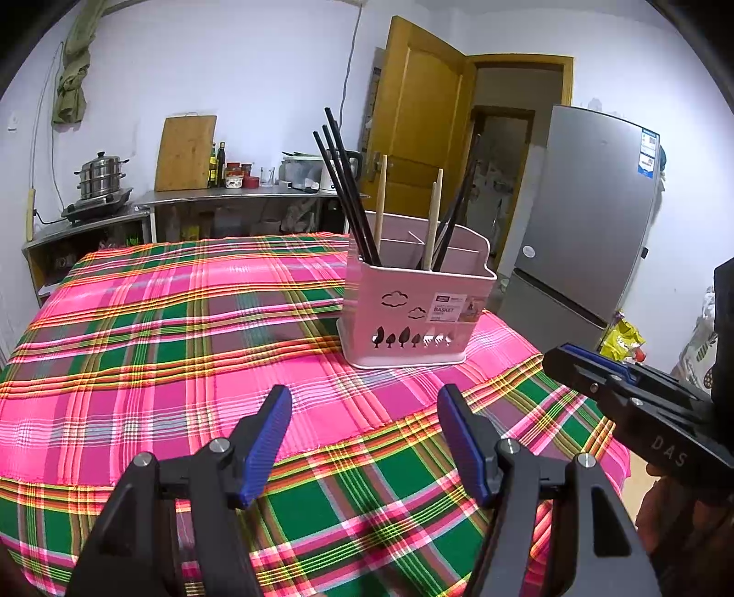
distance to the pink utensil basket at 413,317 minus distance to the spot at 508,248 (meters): -2.44
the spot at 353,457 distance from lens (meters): 0.19
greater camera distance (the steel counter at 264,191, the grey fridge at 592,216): steel counter
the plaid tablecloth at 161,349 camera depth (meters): 0.25
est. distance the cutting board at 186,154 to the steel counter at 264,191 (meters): 0.55
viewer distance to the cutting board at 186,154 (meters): 1.12
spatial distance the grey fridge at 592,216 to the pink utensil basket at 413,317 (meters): 0.98
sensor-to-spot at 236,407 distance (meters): 0.21
